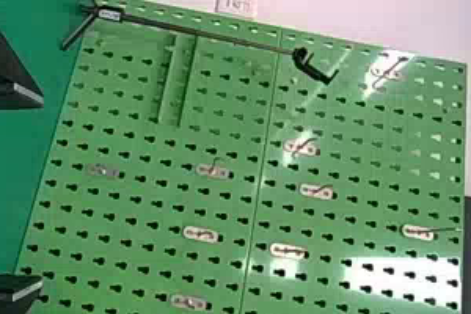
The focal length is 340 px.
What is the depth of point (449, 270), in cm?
77.4
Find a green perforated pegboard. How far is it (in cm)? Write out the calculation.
Position in the image: (184, 102)
Edges: (40, 187), (462, 196)
Span in pixels = √((462 − 40)² + (196 − 187)²) = 422 px
Real span ≈ 100.1 cm
Distance = focal length × real span / span in pixels = 340 × 100.1 / 422 = 80.6 cm
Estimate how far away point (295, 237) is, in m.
0.78
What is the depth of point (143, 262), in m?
0.75
